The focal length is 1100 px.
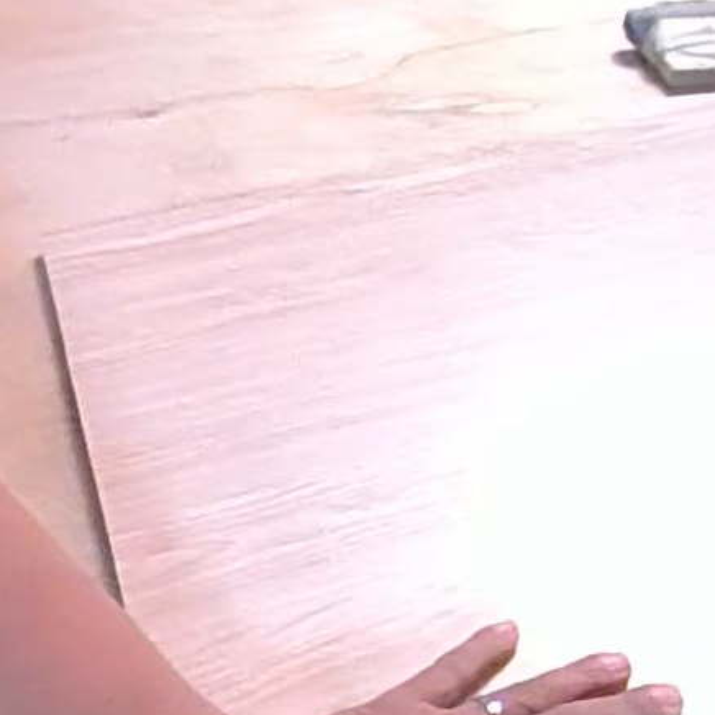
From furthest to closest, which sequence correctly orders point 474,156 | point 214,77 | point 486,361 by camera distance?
point 214,77 → point 474,156 → point 486,361

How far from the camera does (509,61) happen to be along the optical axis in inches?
36.91

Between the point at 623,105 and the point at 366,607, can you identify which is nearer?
the point at 366,607

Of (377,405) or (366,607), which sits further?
(377,405)

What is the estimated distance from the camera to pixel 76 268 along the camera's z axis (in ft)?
2.338

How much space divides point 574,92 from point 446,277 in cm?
29.0

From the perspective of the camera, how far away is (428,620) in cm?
50.1

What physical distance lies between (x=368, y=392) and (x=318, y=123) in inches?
12.44

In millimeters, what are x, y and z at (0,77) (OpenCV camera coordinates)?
(-293, -230, 908)

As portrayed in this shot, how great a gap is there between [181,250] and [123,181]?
11.1 centimetres

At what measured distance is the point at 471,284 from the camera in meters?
0.685

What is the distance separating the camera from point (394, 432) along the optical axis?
0.595 metres

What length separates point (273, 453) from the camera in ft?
1.917

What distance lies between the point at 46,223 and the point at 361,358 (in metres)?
0.267

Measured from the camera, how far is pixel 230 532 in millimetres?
544

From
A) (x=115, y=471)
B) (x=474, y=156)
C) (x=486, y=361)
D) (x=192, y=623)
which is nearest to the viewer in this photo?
(x=192, y=623)

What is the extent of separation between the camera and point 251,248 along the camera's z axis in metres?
0.730

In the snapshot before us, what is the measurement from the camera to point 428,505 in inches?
21.88

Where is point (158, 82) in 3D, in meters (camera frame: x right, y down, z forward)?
(-0.165, -0.227, 0.915)

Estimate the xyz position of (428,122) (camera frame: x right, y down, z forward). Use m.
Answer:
(0.055, -0.182, 0.856)

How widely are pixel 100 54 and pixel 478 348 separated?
49.2cm

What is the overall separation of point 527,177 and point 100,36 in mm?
426

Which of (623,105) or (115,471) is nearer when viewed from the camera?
(115,471)
